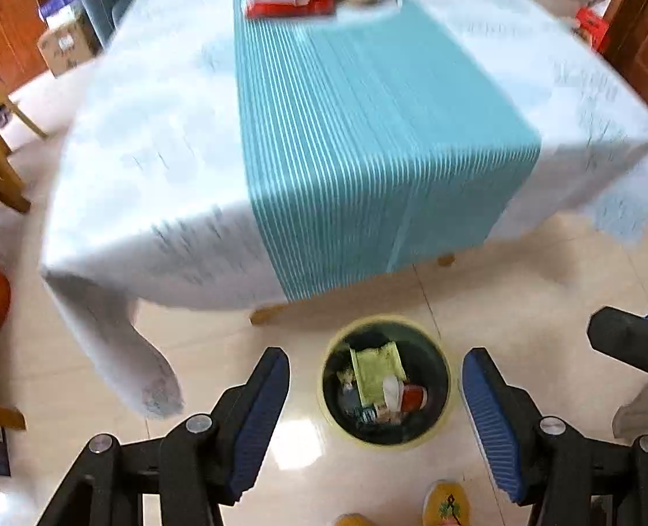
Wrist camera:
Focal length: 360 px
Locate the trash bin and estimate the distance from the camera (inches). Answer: (x=386, y=384), 26.9 in
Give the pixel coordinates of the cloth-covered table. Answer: (x=170, y=152)
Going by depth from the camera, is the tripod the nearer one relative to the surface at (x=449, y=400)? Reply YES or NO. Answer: Not found.
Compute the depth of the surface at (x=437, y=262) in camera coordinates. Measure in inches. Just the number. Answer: 35.6
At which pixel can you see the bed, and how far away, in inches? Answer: Can't see any bed.
